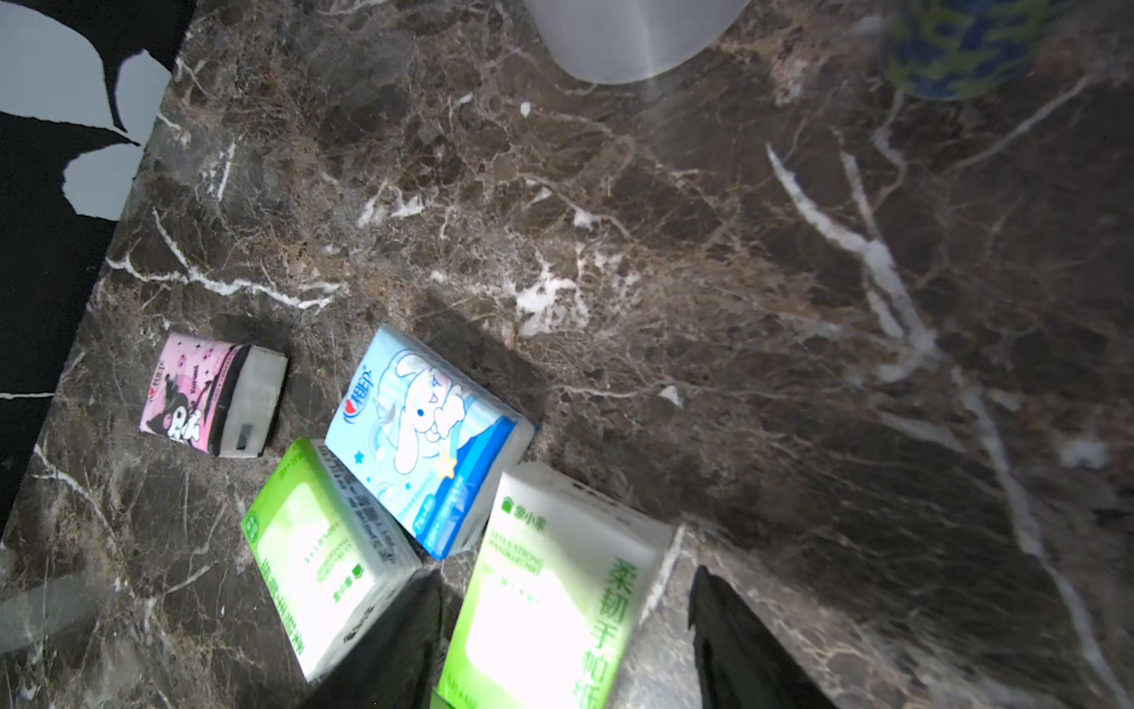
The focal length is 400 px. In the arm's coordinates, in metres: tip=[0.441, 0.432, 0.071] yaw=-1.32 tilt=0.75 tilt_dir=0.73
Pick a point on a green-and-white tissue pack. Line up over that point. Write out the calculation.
Green-and-white tissue pack: at (547, 612)
Spot straight below the gripper: (594, 566)
Error right in the image ≈ -0.015 m
Error up in the image ≈ -0.014 m
Image right, in the arm's axes = (cos(yaw), sin(yaw)) = (cos(-1.32), sin(-1.32)) = (0.248, -0.969)
Image up, in the arm's axes = (-sin(yaw), cos(yaw)) = (0.969, 0.248)
Move = error right × image right + error up × image up = -0.015 × (0.248, -0.969) + (-0.014) × (0.969, 0.248) = (-0.017, 0.011) m
New position = tip + move = (0.441, 0.432) + (-0.017, 0.011) = (0.424, 0.443) m
Distance to move = √((-0.017)² + 0.011²) = 0.02025 m
Lined up before the move (within 0.02 m)? 0.02025 ≥ 0.02, so no
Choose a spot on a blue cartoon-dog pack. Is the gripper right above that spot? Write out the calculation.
Blue cartoon-dog pack: at (423, 429)
Spot straight below the gripper: (594, 566)
Error right in the image ≈ -0.066 m
Error up in the image ≈ 0.037 m
Image right, in the arm's axes = (cos(yaw), sin(yaw)) = (cos(-1.32), sin(-1.32)) = (0.248, -0.969)
Image up, in the arm's axes = (-sin(yaw), cos(yaw)) = (0.969, 0.248)
Move = error right × image right + error up × image up = -0.066 × (0.248, -0.969) + 0.037 × (0.969, 0.248) = (0.019, 0.073) m
New position = tip + move = (0.441, 0.432) + (0.019, 0.073) = (0.460, 0.505) m
Distance to move = √(0.019² + 0.073²) = 0.075 m
Lined up (within 0.02 m)? 0.075 ≥ 0.02, so no
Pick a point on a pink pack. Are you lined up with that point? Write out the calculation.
Pink pack: at (208, 397)
Spot straight below the gripper: (594, 566)
Error right in the image ≈ -0.201 m
Error up in the image ≈ 0.052 m
Image right, in the arm's axes = (cos(yaw), sin(yaw)) = (cos(-1.32), sin(-1.32)) = (0.248, -0.969)
Image up, in the arm's axes = (-sin(yaw), cos(yaw)) = (0.969, 0.248)
Move = error right × image right + error up × image up = -0.201 × (0.248, -0.969) + 0.052 × (0.969, 0.248) = (0.001, 0.208) m
New position = tip + move = (0.441, 0.432) + (0.001, 0.208) = (0.442, 0.640) m
Distance to move = √(0.001² + 0.208²) = 0.208 m
Lined up (within 0.02 m)? 0.208 ≥ 0.02, so no
